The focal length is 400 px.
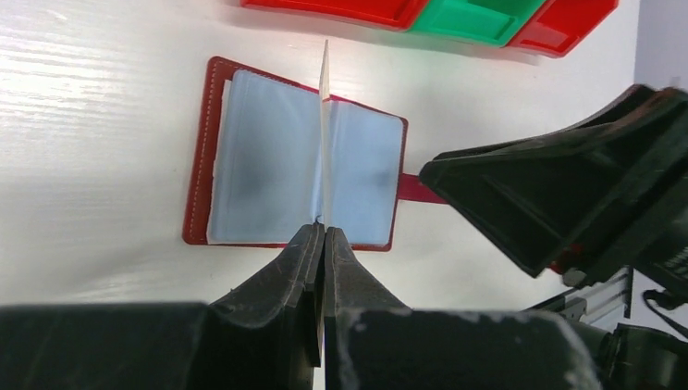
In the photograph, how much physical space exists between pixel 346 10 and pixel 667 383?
0.462 m

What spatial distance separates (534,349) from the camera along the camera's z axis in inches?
1.25

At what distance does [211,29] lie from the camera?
0.719 feet

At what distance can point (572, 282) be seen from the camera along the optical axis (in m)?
0.199

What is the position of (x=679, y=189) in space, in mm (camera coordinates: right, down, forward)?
(139, -2, 167)

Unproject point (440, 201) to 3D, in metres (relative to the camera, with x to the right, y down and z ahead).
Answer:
(0.085, 0.006, 0.355)

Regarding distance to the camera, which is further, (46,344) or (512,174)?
(512,174)

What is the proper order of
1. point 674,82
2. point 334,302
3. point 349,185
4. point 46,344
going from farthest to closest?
1. point 674,82
2. point 349,185
3. point 334,302
4. point 46,344

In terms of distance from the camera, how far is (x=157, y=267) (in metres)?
0.213

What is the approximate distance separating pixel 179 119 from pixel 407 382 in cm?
21.2

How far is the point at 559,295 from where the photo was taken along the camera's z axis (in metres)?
0.547

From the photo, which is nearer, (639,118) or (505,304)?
(639,118)

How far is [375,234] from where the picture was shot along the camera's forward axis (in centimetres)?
30.2

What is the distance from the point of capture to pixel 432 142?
348 mm

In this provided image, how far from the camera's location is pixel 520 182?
0.667 ft

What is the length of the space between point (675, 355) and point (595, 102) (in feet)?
1.110

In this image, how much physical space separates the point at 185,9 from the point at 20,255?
14.3cm

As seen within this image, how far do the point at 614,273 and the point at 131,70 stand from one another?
0.253 m

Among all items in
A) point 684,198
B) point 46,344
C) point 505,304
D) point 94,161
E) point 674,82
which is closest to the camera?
point 46,344

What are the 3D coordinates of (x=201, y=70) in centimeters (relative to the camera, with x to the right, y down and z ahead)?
(-7.9, -6.8, 21.8)

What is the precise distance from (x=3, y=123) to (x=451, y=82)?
1.040 ft

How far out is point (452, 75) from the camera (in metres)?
0.360

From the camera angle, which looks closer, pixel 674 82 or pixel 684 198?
pixel 684 198
